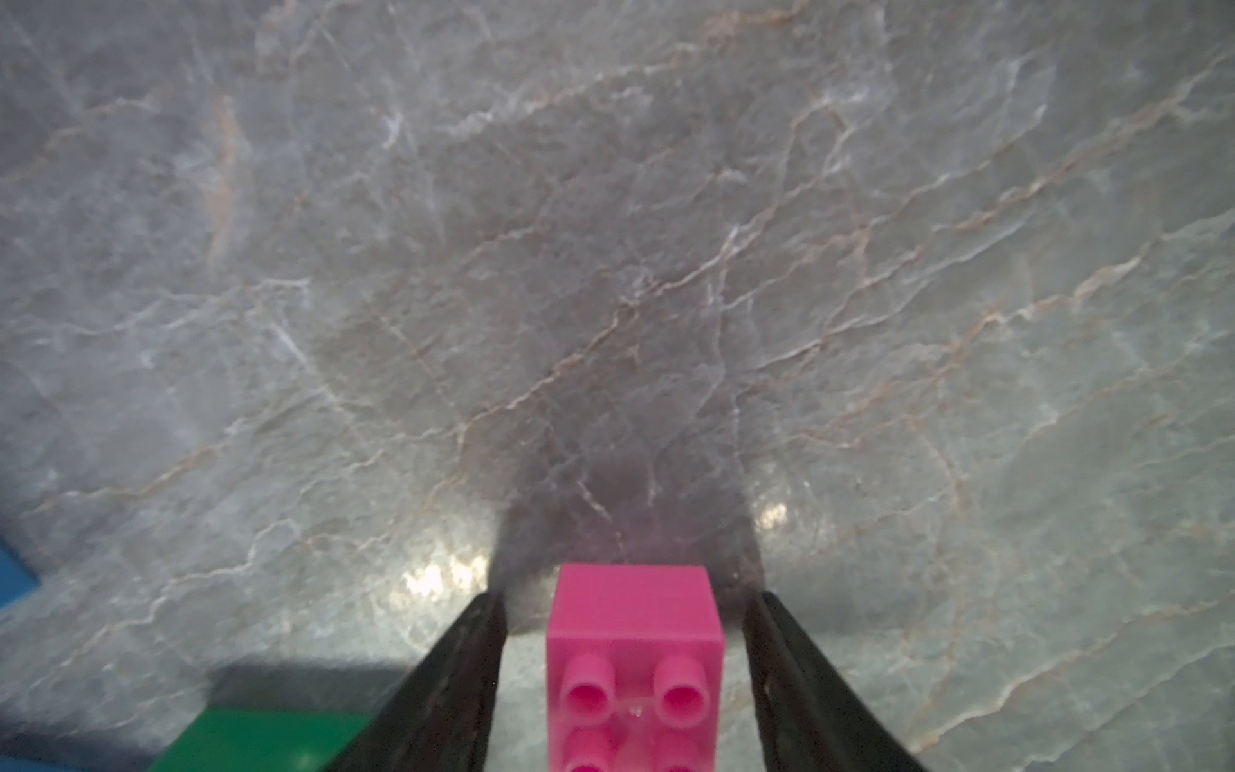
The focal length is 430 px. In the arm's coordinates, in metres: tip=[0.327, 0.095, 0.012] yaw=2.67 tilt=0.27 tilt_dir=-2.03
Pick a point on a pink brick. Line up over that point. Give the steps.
Pink brick: at (637, 639)
Spot straight below the gripper: (624, 622)
Error right in the picture ~ 0.003 m
Error up in the picture ~ 0.013 m (measured parallel to the ground, though from here the point appears below the landing spot)
Picture right, in the arm's axes = (cos(yaw), sin(yaw)) = (cos(2.67), sin(2.67)) = (-0.891, 0.454)
Picture up, in the arm's axes = (-sin(yaw), cos(yaw)) = (-0.454, -0.891)
Move = error right * picture right + error up * picture up = 0.003 * (-0.891, 0.454) + 0.013 * (-0.454, -0.891) = (-0.009, -0.010) m
Goal = tip + move = (0.327, 0.095) + (-0.009, -0.010) = (0.318, 0.085) m
Length of the move = sqrt((-0.009)**2 + (-0.010)**2) = 0.013 m
Lined up already (within 0.02 m)? 0.013 < 0.02, so yes
